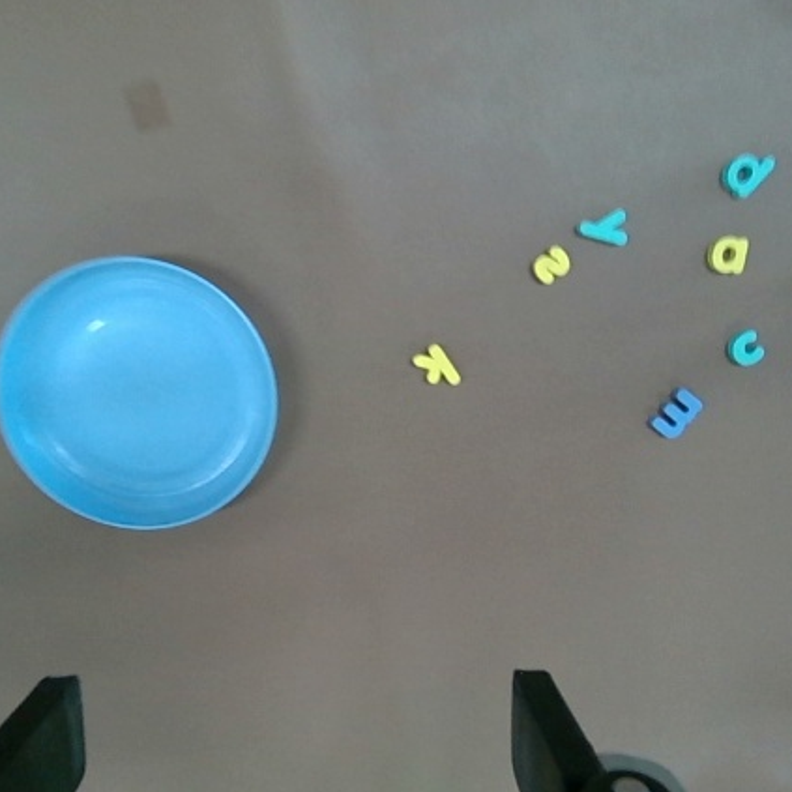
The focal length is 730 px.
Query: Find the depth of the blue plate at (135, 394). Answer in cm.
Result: Roughly 53.1 cm.
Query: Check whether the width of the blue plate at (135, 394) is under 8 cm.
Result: No.
